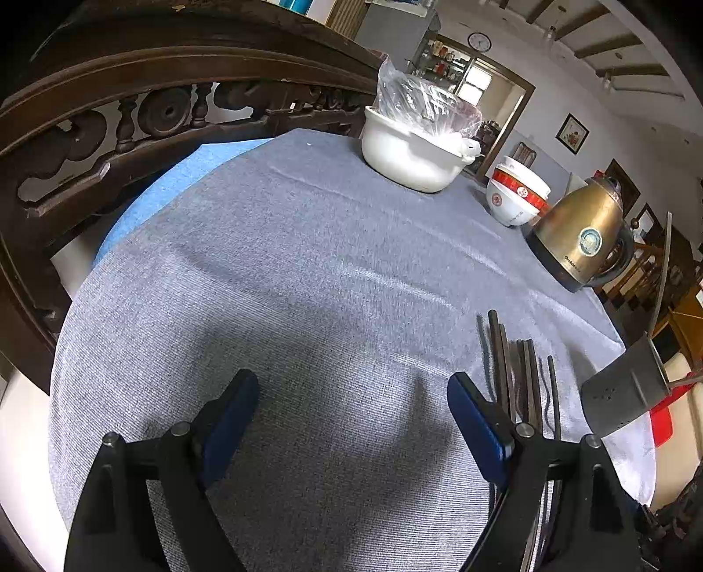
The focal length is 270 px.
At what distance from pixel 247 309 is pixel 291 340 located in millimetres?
30

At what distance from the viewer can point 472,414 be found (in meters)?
0.09

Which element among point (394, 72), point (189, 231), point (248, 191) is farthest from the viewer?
point (394, 72)

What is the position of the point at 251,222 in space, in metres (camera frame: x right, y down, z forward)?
(-0.074, -0.059, 0.187)

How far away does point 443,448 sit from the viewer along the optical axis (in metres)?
0.12

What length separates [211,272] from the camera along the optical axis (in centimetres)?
14.5

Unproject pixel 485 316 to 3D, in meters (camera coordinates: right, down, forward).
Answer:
(0.118, 0.012, 0.215)

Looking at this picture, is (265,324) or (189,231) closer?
(265,324)

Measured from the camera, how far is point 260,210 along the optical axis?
0.20 meters

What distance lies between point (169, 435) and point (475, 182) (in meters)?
0.73

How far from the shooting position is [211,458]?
0.06 m

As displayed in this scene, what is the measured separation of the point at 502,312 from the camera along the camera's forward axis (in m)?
0.23

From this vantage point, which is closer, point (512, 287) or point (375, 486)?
point (375, 486)

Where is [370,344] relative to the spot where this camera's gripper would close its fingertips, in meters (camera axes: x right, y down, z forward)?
(0.012, -0.011, 0.022)

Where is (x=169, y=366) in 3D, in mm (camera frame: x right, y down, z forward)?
(-85, 30, 104)

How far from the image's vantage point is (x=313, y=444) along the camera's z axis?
10.8 cm

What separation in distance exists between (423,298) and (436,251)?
0.261 ft

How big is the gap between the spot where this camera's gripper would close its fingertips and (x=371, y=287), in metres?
0.07

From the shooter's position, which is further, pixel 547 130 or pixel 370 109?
pixel 547 130

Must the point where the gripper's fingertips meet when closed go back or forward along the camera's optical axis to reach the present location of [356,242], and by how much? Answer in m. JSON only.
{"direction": "forward", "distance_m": 0.084}

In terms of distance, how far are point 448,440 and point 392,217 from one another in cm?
21.6

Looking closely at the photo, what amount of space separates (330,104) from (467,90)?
4.36 meters

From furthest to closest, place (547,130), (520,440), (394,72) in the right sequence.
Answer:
(547,130), (394,72), (520,440)

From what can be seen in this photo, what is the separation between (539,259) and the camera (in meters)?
0.40

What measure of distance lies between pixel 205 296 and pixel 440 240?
0.772ft

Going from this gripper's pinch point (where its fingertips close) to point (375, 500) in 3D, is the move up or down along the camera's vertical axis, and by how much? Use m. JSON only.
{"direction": "down", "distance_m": 0.055}

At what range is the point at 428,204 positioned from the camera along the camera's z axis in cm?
33.6
